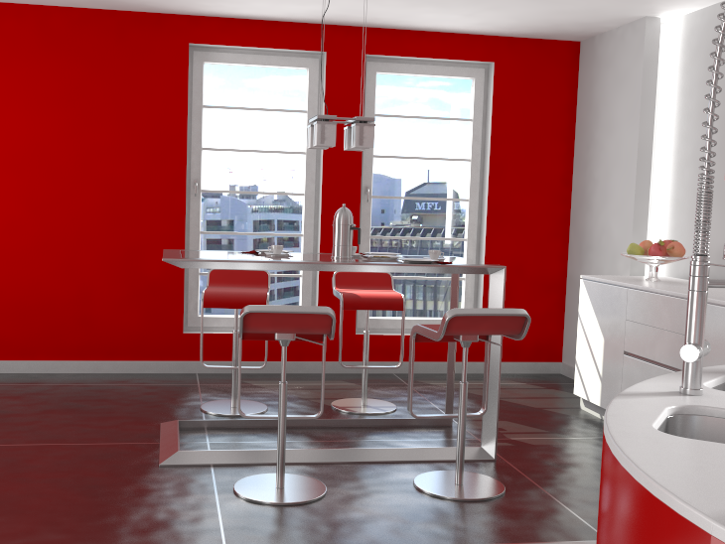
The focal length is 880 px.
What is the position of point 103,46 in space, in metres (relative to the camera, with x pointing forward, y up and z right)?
(6.16, 1.60, -1.83)

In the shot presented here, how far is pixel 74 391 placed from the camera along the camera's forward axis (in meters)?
5.69

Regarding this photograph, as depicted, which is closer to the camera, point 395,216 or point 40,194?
point 40,194

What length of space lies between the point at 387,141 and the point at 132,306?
229cm

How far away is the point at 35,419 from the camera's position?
4.94 m

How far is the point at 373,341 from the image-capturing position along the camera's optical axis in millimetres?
6755

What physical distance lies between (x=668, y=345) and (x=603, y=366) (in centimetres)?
73

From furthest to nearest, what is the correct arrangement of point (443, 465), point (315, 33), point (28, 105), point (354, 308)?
point (315, 33), point (28, 105), point (354, 308), point (443, 465)

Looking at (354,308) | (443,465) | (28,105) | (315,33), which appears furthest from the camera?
(315,33)

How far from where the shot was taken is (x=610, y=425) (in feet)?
5.53

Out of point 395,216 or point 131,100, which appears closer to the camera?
point 131,100

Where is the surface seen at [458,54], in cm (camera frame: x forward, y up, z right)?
(672, 165, 72)

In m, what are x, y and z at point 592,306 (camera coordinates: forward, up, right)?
(5.63, -0.22, 1.44)

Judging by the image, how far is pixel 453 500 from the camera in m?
3.89

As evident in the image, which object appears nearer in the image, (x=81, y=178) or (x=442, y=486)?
(x=442, y=486)

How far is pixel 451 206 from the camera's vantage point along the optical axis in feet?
22.7

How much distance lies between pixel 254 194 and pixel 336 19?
4.58 ft

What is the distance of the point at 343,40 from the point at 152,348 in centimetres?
268

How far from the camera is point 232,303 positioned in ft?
17.0

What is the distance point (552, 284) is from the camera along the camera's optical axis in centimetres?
703

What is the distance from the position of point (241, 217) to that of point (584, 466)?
10.5 ft

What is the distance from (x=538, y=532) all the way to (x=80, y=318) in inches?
154

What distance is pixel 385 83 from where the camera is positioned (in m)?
6.74
